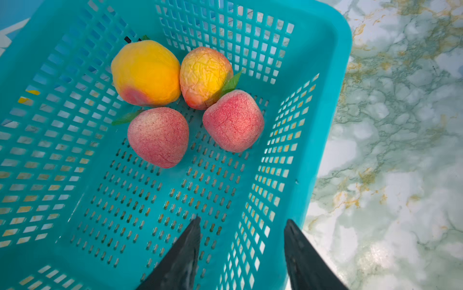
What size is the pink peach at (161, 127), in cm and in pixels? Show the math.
Real size ~ 6.1 cm
Edge pixels: (147, 161), (170, 108)
Size in the image = sqrt((170 - 147)**2 + (161 - 108)**2) = 58 px
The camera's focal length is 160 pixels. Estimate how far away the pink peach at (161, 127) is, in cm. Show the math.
Depth = focal length * real size / size in the image = 160 * 6.1 / 58 = 16.8 cm
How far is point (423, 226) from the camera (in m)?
0.199
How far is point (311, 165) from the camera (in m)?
0.116
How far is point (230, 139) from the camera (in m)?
0.170
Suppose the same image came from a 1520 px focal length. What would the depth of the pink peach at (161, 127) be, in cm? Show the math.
Depth = focal length * real size / size in the image = 1520 * 6.1 / 58 = 159.9 cm
